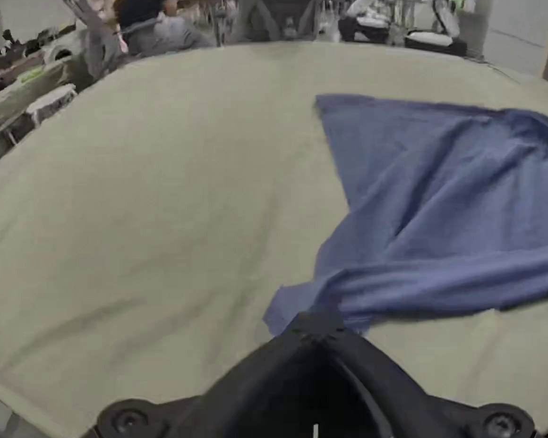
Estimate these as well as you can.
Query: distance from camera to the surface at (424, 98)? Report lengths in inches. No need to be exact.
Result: 18
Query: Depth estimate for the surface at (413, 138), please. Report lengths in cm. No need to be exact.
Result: 33
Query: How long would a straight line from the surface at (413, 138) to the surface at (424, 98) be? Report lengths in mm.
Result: 208
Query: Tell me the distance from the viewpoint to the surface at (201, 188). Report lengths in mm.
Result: 293
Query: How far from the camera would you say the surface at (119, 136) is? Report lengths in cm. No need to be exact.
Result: 42
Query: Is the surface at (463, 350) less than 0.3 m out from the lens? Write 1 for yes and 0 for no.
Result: 1
